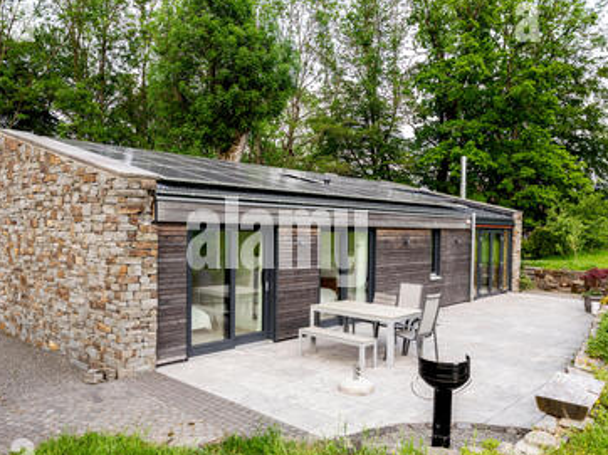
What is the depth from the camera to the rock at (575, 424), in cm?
408.2
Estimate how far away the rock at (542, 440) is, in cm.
382.6
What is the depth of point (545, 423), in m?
4.145
